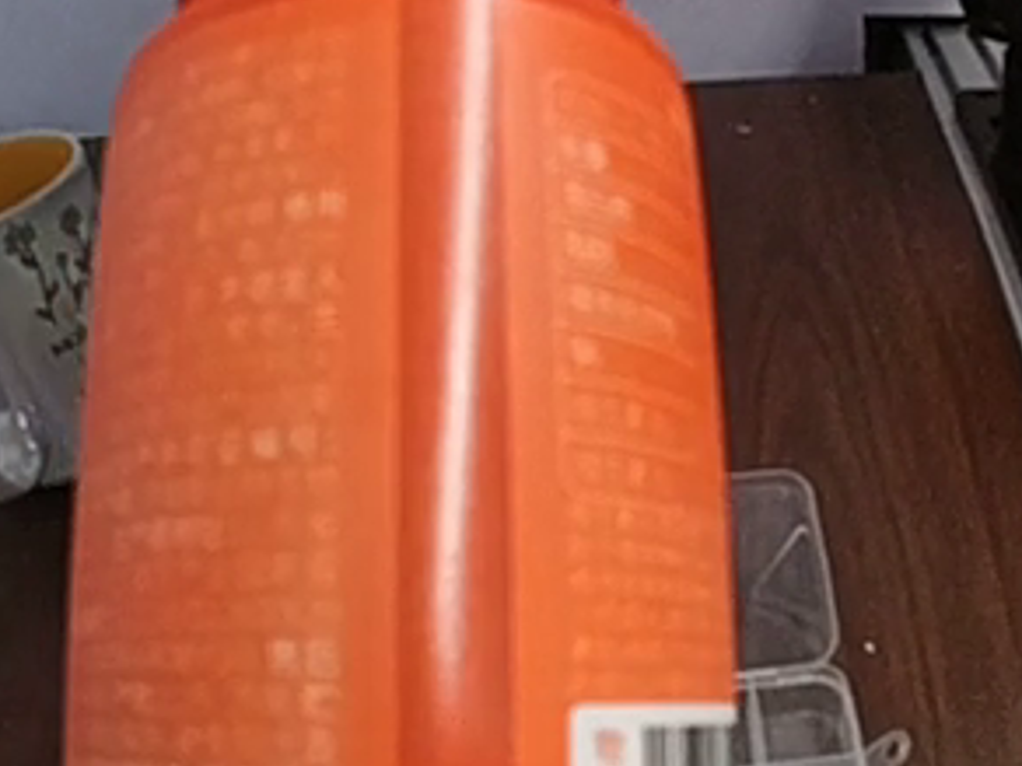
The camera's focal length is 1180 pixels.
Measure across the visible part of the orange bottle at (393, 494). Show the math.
Actual size ≈ 4.7 cm
Endpoints: (82, 494), (726, 494)
Size in pixels = 726 - 82 = 644 px
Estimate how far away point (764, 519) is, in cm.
34.0
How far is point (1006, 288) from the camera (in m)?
0.438
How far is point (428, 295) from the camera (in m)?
0.074
